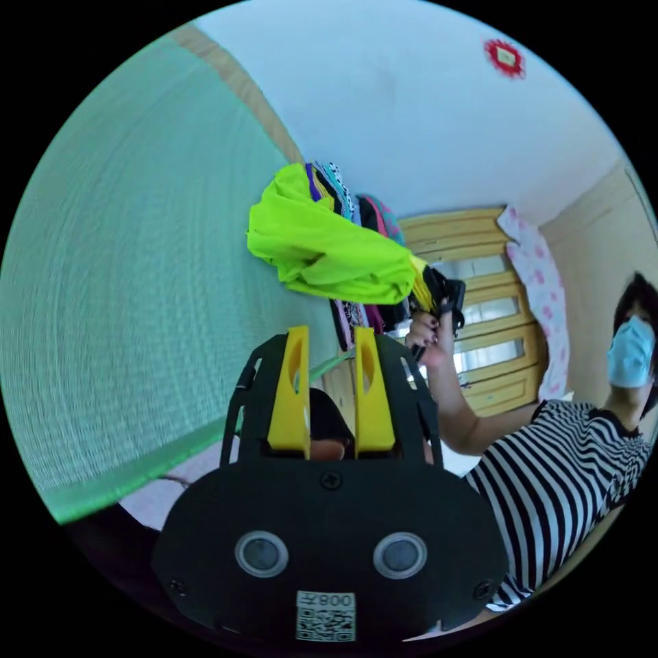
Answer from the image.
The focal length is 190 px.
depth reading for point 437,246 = 1.38 meters
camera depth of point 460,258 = 1.34 meters
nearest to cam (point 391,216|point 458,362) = point 391,216
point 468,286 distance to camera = 1.38 meters
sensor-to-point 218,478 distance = 0.04 meters
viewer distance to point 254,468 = 0.05 meters
